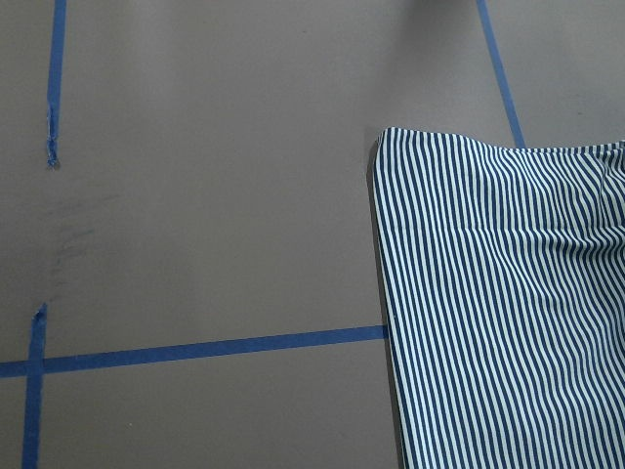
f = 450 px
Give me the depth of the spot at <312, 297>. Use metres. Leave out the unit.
0.344

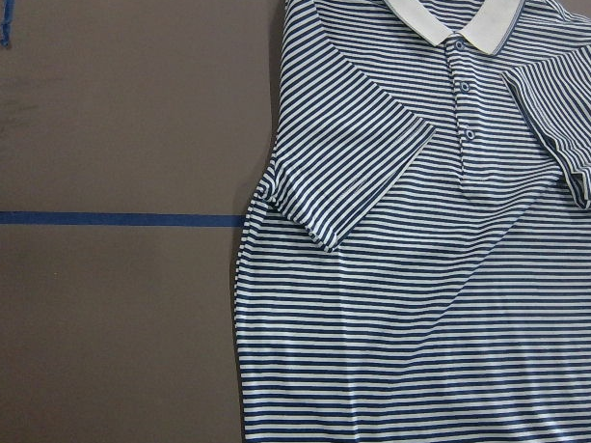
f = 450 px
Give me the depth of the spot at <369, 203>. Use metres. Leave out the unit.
0.400

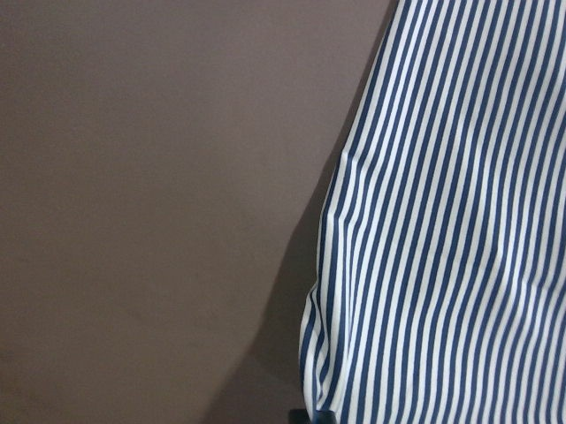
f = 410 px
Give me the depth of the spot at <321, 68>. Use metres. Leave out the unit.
0.221

